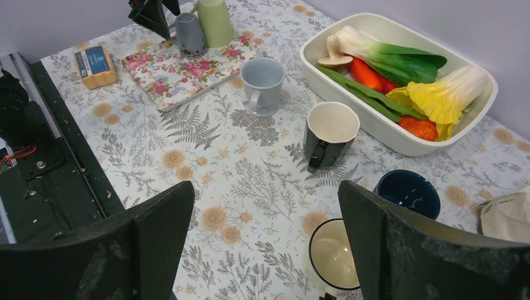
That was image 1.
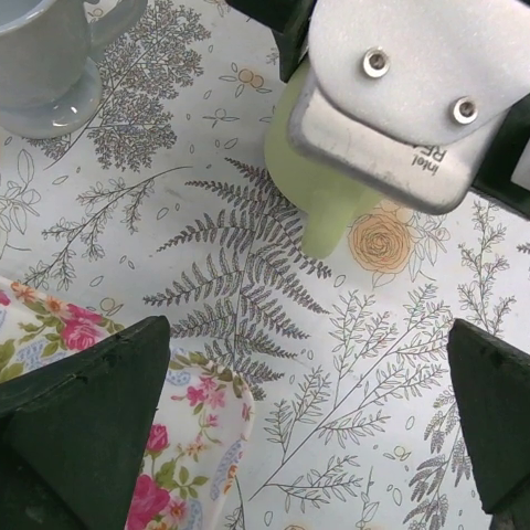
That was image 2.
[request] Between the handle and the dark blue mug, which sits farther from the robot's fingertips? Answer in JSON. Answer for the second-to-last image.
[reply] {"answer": "dark blue mug"}
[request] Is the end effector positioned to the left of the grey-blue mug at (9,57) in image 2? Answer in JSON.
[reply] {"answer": false}
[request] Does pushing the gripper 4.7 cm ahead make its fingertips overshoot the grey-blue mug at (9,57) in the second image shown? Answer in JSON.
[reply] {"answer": false}
